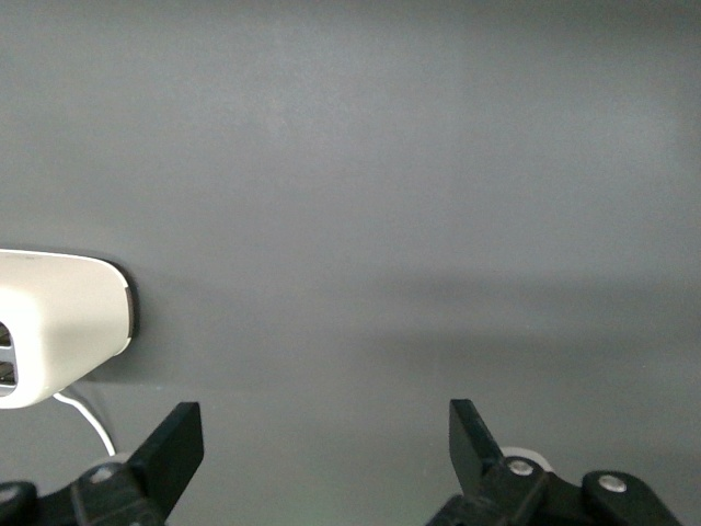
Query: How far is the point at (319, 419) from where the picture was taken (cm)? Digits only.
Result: 58.5
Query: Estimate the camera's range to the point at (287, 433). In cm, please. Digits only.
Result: 59.3
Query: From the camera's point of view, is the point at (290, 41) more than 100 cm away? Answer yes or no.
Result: no
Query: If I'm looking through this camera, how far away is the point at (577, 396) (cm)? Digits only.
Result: 55.0
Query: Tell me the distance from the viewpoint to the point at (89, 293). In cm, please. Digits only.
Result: 48.5
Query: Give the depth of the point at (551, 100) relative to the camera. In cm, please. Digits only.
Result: 47.5
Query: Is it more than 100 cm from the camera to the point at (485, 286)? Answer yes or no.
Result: no
